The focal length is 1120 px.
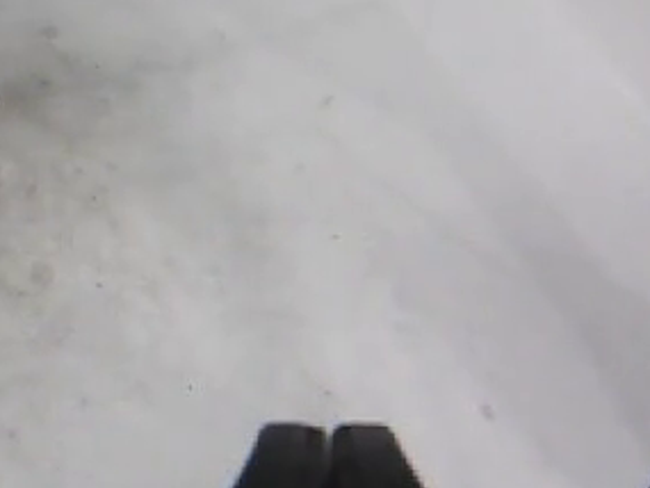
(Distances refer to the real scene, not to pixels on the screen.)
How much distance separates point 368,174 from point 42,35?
0.172 metres

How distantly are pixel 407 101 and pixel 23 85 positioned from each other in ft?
0.773

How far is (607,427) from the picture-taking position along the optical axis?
548 mm

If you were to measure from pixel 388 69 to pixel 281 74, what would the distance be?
0.087 meters

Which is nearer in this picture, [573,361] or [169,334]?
[169,334]

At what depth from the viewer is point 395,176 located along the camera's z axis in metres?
0.571

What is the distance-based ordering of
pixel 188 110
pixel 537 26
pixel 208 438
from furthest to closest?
1. pixel 537 26
2. pixel 188 110
3. pixel 208 438

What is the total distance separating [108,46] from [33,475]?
217 mm

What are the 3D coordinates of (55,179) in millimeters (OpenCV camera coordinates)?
(-105, -25, 439)

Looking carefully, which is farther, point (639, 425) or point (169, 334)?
point (639, 425)

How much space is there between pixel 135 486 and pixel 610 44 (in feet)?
1.761

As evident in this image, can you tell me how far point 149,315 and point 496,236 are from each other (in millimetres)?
230

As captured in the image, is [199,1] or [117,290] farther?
[199,1]

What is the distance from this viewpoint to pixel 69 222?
16.93 inches

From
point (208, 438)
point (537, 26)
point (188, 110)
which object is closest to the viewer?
point (208, 438)

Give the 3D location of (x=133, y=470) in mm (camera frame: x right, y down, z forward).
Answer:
(-64, 76, 382)

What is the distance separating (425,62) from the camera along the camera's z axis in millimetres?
660

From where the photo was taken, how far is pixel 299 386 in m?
0.448

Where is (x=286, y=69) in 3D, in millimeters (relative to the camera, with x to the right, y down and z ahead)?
(-20, -90, 573)

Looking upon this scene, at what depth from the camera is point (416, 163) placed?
59.0 centimetres

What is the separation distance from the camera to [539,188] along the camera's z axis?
647mm

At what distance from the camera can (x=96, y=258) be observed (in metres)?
0.426

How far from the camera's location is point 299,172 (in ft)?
1.735
